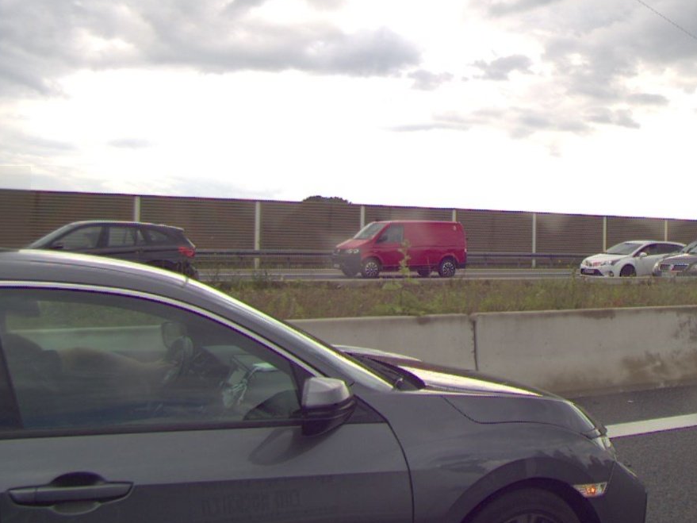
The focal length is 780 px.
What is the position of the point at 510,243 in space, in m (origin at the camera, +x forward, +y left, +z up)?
(40.16, -8.52, 0.95)

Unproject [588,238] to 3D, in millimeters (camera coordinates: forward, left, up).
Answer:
(42400, -13449, 1253)

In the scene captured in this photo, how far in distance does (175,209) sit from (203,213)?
1139 millimetres

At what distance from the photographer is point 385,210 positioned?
37.2 meters

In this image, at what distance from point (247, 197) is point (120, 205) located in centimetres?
518

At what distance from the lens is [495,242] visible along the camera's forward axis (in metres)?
39.8

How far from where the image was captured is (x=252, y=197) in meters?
34.7

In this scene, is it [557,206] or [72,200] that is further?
[557,206]

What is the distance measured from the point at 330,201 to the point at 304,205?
50.1 inches

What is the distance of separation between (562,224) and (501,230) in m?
4.06

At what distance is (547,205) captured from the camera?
1624 inches

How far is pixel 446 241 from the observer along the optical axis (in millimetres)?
27479

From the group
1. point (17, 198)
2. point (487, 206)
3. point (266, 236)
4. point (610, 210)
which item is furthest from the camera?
point (610, 210)

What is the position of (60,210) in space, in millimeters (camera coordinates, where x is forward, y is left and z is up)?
(31574, 10978, 1938)

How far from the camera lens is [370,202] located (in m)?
36.9

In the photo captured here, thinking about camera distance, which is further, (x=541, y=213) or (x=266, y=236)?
(x=541, y=213)

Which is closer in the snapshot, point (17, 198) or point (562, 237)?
point (17, 198)

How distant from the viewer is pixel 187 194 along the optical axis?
3345 cm

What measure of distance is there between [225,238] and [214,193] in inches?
680

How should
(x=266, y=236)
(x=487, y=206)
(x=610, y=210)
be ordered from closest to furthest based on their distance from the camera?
(x=266, y=236)
(x=487, y=206)
(x=610, y=210)

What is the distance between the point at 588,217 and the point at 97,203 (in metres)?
25.5

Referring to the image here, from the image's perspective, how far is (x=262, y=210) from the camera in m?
34.8

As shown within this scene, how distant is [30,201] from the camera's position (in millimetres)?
31134
